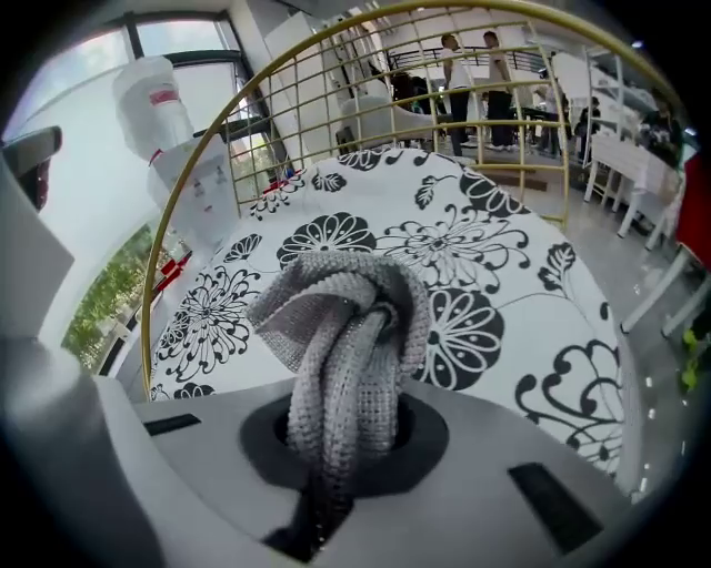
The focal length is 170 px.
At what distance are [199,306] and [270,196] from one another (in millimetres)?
169

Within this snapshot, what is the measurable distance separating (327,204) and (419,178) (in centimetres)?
9.6

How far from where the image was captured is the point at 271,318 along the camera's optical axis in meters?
0.073

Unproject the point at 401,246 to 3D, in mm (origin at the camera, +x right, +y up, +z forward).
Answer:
(41, 34, 133)

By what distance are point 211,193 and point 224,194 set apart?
5.5 cm

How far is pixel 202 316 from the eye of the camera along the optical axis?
0.536 feet

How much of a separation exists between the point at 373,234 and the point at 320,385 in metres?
0.129

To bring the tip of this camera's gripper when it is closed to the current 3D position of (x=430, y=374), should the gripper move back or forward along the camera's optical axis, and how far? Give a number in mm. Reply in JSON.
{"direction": "back", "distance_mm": 25}

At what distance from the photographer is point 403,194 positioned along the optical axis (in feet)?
0.445

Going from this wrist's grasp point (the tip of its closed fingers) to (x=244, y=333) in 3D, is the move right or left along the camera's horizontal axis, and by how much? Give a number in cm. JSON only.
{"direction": "left", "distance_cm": 9.8}

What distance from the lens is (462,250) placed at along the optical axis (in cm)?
10.5

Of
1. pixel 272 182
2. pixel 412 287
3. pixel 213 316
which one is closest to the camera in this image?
pixel 412 287

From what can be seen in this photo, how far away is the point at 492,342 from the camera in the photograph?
2.88 inches

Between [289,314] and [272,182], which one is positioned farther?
[272,182]

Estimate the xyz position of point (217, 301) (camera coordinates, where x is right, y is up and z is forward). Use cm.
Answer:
(-16.5, -1.6, 17.4)

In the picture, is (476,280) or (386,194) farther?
(386,194)

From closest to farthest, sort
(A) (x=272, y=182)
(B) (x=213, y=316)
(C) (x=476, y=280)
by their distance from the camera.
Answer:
(C) (x=476, y=280) → (B) (x=213, y=316) → (A) (x=272, y=182)

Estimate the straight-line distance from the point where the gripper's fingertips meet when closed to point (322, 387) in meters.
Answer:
0.045

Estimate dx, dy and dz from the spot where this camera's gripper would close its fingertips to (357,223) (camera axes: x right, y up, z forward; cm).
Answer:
(1.2, 11.6, 5.2)

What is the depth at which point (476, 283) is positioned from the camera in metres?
0.092

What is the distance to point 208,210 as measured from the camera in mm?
492

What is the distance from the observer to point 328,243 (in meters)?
0.168

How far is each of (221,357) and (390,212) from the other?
0.213m

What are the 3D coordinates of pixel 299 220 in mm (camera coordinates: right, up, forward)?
(-62, 79, 185)

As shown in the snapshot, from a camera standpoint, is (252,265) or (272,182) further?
(272,182)

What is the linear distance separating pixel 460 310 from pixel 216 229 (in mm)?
777

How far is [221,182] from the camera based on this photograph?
498 millimetres
